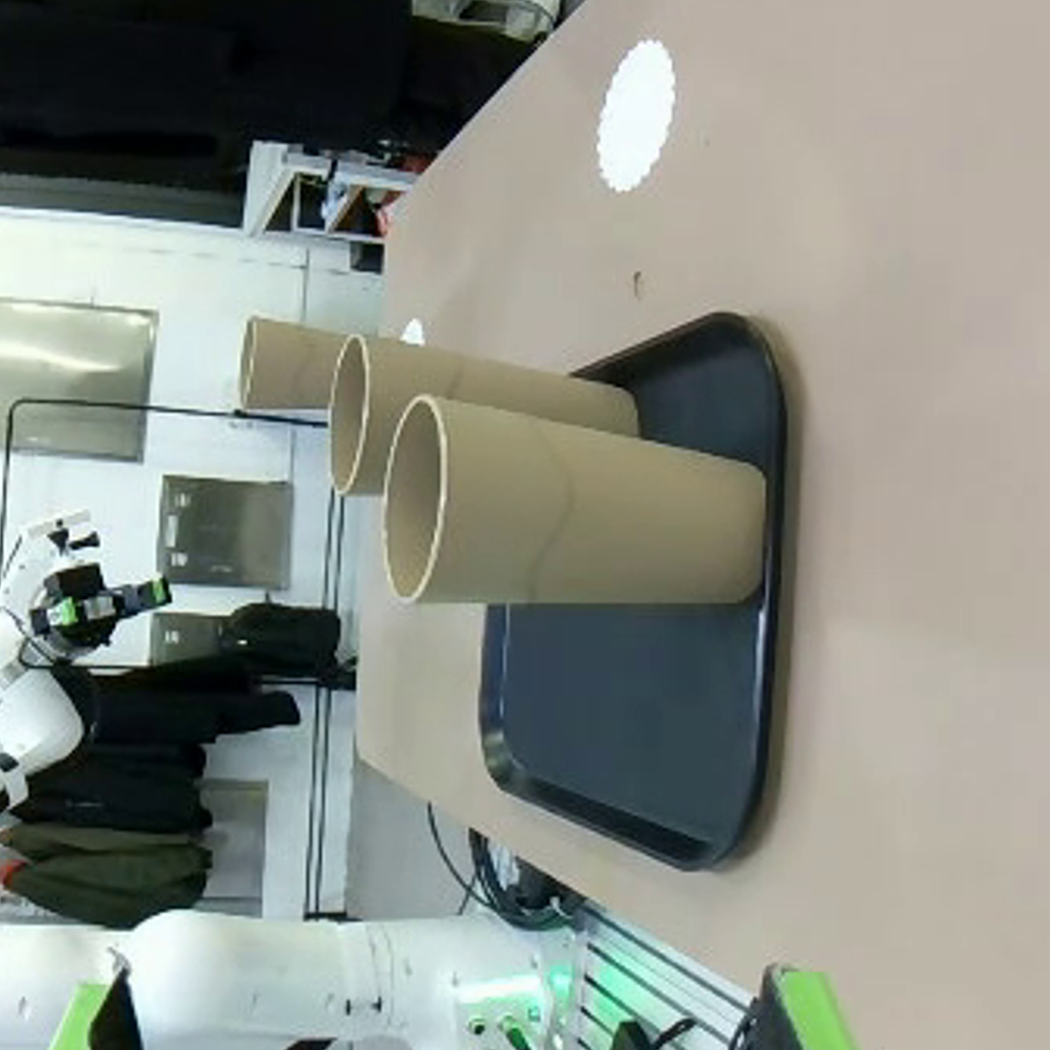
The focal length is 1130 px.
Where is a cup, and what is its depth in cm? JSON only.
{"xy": [514, 507], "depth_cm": 43.2}
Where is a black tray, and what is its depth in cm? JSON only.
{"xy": [623, 710], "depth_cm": 61.5}
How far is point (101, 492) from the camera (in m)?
4.121
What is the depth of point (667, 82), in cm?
57.2
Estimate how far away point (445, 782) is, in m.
0.892
